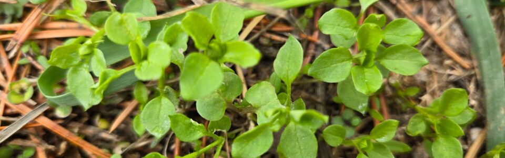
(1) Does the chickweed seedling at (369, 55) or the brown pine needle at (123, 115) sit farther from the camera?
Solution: brown pine needle
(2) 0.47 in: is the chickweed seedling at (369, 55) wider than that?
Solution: yes
